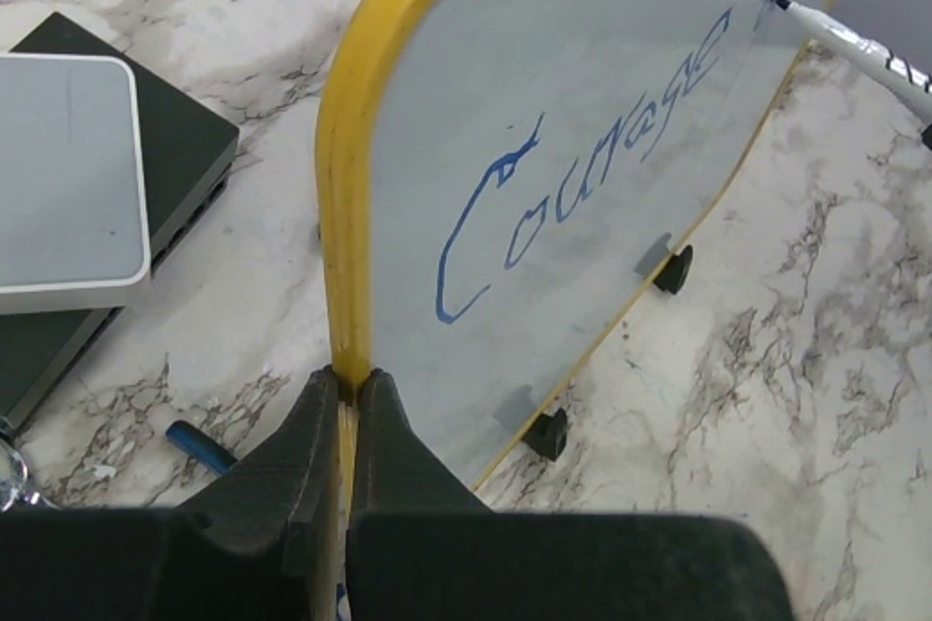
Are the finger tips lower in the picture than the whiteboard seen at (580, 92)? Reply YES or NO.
YES.
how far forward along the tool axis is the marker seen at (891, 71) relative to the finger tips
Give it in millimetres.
Only counting the approach direction, the marker seen at (891, 71) is forward of the fingertip plane by 131 millimetres.
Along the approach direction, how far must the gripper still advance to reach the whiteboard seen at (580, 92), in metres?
Projected onto the approach axis, the distance from the fingertips to the whiteboard seen at (580, 92) comes to 0.048 metres.
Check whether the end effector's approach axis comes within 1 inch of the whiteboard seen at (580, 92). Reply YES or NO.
NO
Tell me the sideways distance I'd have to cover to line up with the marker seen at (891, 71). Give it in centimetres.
The arm's lateral step to align the jaws with the marker seen at (891, 71) is 17.8 centimetres to the right.
